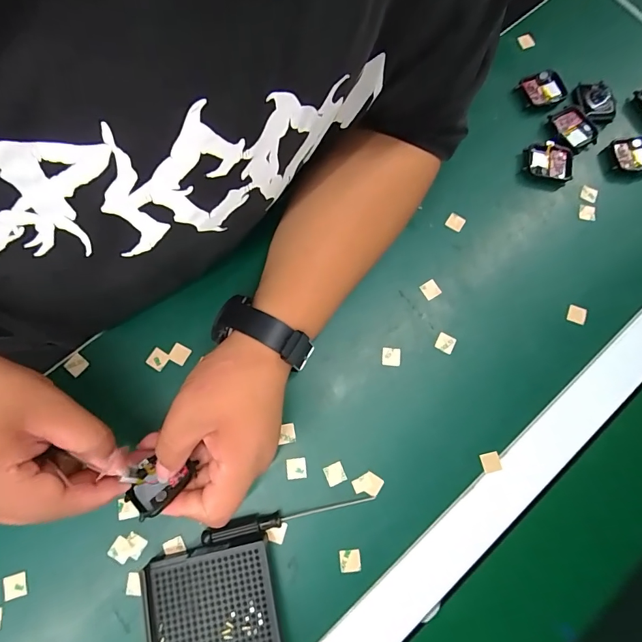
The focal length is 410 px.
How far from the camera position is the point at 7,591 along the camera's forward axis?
0.980ft

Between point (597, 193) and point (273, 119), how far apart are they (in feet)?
1.150

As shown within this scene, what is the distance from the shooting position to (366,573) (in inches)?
12.30

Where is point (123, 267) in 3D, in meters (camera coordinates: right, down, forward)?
(-0.132, -0.036, 0.271)

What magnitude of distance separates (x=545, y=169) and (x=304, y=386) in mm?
311

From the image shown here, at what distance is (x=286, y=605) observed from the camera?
0.305 m

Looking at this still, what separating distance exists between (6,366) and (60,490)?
0.271 ft

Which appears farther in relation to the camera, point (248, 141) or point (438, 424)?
point (438, 424)

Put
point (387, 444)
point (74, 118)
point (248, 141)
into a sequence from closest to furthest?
1. point (74, 118)
2. point (248, 141)
3. point (387, 444)

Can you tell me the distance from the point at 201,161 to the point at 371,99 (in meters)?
0.114

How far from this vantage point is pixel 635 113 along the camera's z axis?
42.1 centimetres

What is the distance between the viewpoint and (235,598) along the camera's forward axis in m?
0.293

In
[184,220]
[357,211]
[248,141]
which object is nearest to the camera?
[248,141]

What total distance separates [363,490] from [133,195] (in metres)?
0.268

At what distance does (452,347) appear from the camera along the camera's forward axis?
1.171 ft

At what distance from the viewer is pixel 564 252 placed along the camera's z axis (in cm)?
39.6

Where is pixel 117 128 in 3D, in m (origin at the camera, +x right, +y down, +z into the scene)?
(-0.090, -0.085, 0.180)

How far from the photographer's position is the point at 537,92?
16.27 inches

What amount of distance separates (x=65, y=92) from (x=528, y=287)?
0.373 metres

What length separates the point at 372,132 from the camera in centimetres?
31.1

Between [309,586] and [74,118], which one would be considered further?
[309,586]

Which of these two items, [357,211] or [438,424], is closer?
[357,211]

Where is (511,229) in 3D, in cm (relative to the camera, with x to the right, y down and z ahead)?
(18.5, -8.9, 39.5)
